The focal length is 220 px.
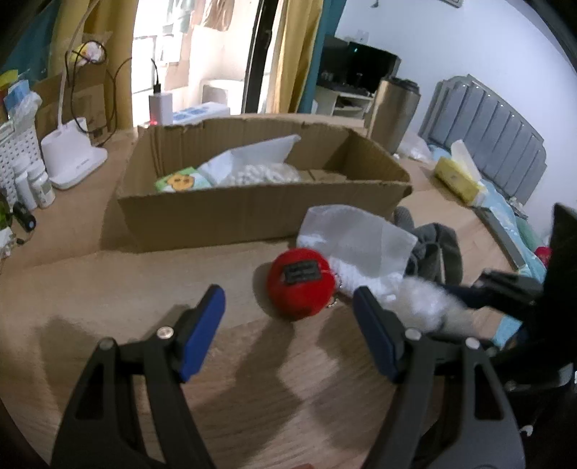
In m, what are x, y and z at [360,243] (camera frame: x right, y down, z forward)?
(0.058, 0.008, 0.168)

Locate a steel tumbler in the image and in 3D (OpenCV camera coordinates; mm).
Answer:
(395, 108), at (204, -235, 331)

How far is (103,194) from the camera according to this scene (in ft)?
0.65

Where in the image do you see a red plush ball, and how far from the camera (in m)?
(301, 285), 0.142 m

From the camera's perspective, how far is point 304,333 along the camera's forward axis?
145 millimetres

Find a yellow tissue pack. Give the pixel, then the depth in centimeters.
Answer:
(456, 176), 34.4 centimeters

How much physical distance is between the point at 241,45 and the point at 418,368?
108.81 inches

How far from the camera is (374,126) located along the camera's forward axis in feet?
1.25

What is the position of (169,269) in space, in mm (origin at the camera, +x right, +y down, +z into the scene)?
(-95, 29, 159)

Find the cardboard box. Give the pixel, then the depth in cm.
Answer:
(252, 212), 15.9 cm

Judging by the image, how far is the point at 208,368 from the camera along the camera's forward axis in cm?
11.4

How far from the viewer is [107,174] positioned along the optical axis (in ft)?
0.74

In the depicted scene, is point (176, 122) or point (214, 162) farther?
point (176, 122)

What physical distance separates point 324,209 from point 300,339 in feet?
0.33

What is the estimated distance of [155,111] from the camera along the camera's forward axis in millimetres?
270

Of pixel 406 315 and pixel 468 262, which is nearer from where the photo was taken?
pixel 406 315

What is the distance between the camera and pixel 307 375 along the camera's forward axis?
123 mm

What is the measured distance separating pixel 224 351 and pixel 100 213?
20.1 centimetres

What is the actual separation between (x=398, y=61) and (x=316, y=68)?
1006mm

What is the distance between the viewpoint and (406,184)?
0.19m

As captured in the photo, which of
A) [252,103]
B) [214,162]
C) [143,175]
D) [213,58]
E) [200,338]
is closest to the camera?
[200,338]
